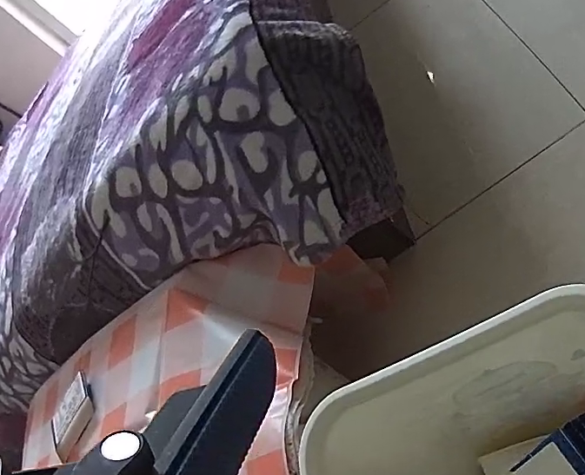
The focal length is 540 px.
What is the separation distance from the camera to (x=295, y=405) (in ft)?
1.232

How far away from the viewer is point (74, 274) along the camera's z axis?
2.080 feet

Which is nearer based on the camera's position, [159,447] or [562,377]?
[159,447]

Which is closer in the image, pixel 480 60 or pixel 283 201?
pixel 283 201

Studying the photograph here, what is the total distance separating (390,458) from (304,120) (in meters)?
0.314

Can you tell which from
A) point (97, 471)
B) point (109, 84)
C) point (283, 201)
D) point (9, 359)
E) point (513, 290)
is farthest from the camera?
point (109, 84)

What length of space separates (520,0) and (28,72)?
102.70 inches

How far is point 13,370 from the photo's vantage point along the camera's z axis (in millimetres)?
766

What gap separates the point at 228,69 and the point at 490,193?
1.164 ft

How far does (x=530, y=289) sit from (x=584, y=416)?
224 mm

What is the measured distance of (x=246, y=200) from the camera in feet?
1.669

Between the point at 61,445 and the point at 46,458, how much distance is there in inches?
4.50

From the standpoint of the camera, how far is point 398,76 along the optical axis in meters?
0.882

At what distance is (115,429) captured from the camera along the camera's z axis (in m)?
0.501

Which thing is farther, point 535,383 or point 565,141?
point 565,141

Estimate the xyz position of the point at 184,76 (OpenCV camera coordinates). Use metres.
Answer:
(-0.119, -0.162, 0.539)

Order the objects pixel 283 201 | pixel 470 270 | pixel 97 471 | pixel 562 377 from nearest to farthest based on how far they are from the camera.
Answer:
1. pixel 97 471
2. pixel 562 377
3. pixel 283 201
4. pixel 470 270

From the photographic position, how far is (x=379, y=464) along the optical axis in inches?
13.91

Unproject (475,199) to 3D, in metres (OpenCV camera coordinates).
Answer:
(0.230, -0.048, 0.646)

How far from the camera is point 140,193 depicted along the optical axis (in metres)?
0.560

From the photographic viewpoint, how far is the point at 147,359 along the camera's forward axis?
52.3cm

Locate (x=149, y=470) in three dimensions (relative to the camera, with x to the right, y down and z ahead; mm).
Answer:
(-26, 38, 82)

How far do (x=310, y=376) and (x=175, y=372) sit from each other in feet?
0.453
